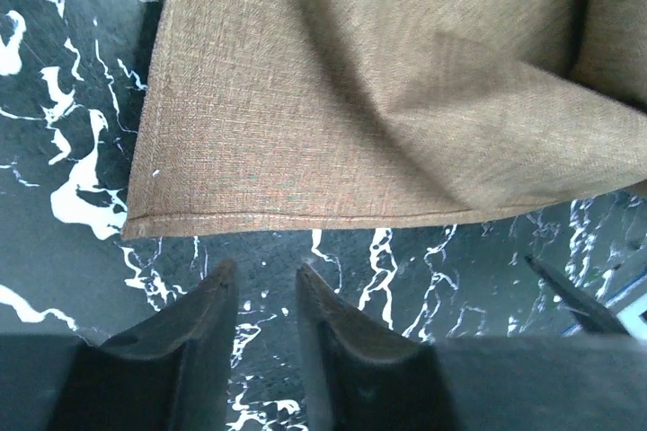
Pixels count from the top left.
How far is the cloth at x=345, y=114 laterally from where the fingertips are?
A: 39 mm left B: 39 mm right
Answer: B: 39 mm right
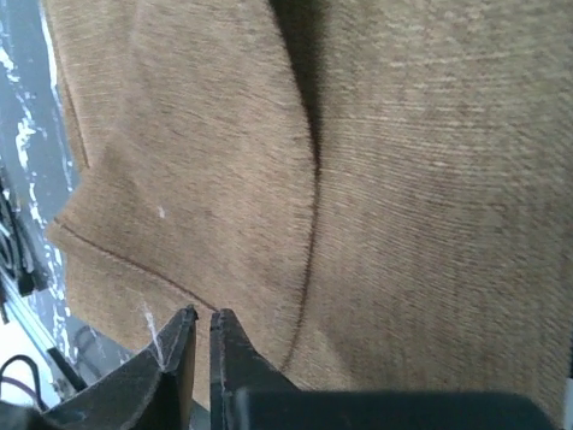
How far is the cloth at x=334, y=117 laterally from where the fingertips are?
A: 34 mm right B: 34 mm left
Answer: A: 34 mm right
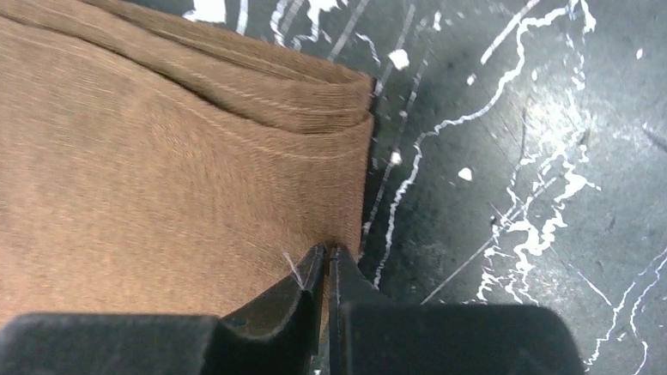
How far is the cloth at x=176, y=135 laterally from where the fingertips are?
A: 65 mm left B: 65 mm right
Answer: A: 65 mm left
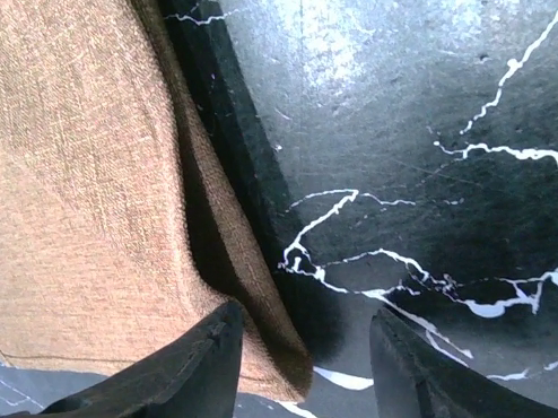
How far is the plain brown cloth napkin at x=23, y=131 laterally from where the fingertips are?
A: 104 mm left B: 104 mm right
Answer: A: 104 mm left
